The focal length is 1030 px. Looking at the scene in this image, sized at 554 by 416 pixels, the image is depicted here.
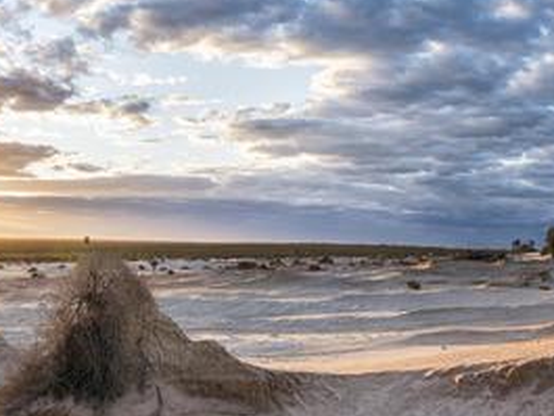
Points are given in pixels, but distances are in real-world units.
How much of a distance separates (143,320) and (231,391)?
1644 millimetres

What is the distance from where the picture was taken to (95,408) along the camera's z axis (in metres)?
14.4

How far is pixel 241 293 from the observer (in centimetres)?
4257

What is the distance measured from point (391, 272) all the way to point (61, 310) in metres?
34.7

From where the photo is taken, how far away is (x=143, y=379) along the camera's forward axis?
14.9 metres

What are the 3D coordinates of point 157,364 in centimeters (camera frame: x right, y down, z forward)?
(-171, 228, 1511)

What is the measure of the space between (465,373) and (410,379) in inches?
36.1

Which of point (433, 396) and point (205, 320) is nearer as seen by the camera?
point (433, 396)

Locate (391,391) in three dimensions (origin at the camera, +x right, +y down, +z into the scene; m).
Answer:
(1.79, 2.88, 15.86)

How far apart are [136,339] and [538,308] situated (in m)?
18.3

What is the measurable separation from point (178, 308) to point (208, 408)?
23847mm

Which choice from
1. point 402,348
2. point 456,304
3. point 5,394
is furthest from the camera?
point 456,304

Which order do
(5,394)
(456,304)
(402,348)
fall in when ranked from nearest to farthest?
(5,394) → (402,348) → (456,304)

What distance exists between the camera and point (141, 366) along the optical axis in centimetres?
1496

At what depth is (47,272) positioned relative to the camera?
188 ft

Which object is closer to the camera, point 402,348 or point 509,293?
point 402,348

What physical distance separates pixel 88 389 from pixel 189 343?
1719mm

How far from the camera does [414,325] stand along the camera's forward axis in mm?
28766

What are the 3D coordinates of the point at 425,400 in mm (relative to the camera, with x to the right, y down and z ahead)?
(2247, 2930, 15374)

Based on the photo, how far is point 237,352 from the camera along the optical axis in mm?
25875

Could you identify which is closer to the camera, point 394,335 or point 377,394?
point 377,394

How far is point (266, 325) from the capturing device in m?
32.6

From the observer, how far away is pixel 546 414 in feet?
47.1
